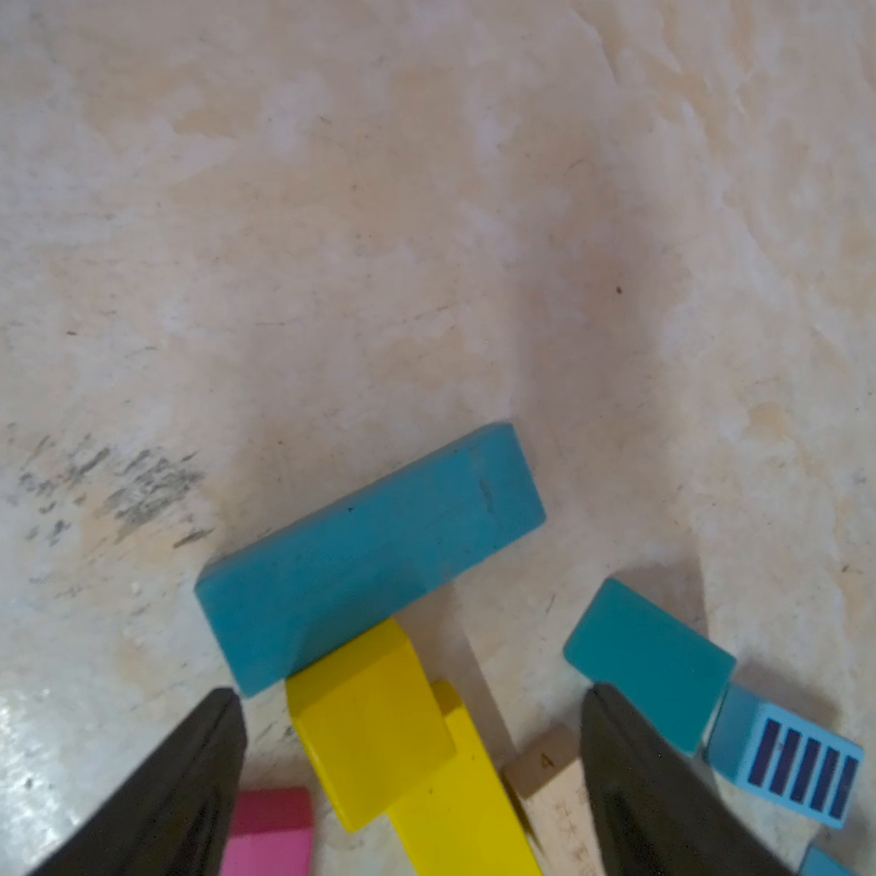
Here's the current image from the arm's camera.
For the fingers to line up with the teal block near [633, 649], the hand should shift three inches to the right.
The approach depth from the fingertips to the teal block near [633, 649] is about two inches.
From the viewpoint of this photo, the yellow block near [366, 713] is four inches away.
